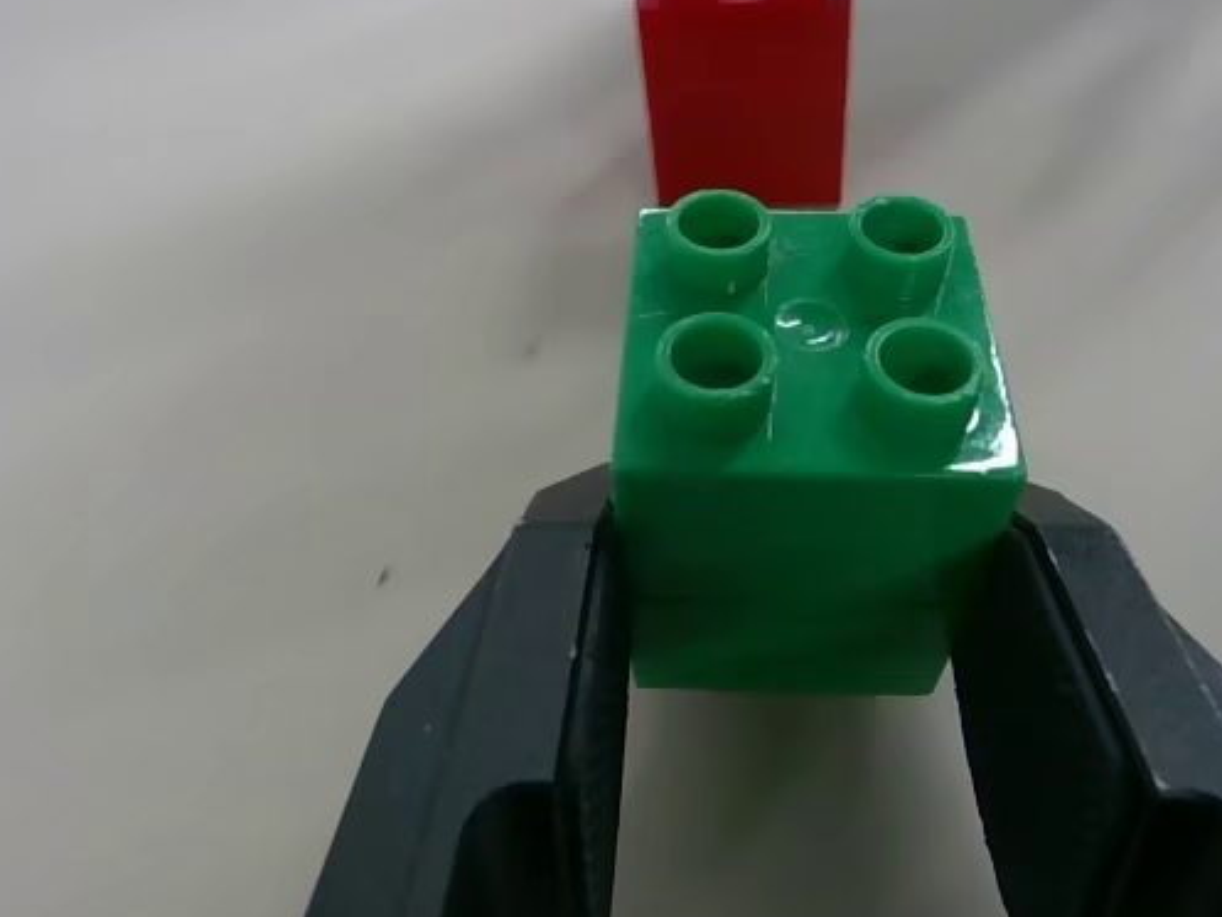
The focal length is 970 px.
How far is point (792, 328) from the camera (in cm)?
8.7
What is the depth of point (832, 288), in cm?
9.1
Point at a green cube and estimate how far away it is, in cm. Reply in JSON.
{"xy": [819, 456], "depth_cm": 7.7}
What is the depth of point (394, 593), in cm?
11.2
